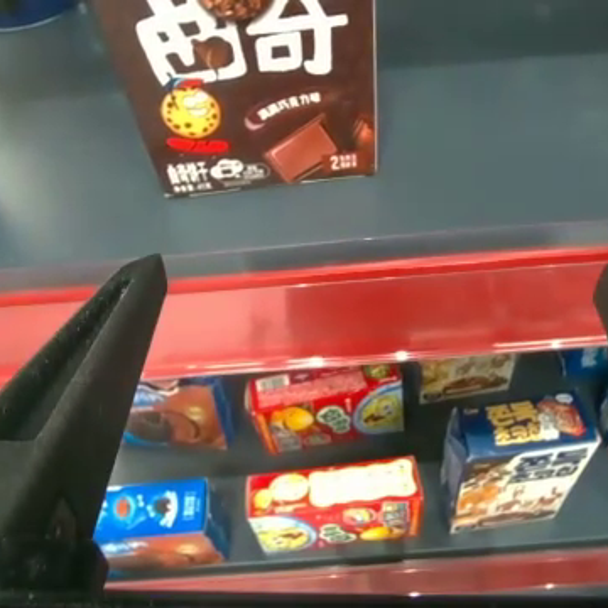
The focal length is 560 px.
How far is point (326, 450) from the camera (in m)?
0.593
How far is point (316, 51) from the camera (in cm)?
19.9
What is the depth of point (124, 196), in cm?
24.8
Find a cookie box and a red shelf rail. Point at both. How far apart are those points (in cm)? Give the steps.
Cookie box: at (323, 507), depth ~ 48.4 cm
Red shelf rail: at (477, 303), depth ~ 21.9 cm
Offset in the image plane ~ 18.7 cm
Depth offset = 48.4 - 21.9 = 26.5 cm
Total distance = sqrt(offset in the image plane**2 + depth offset**2) = sqrt(18.7**2 + 26.5**2) = 32.4 cm
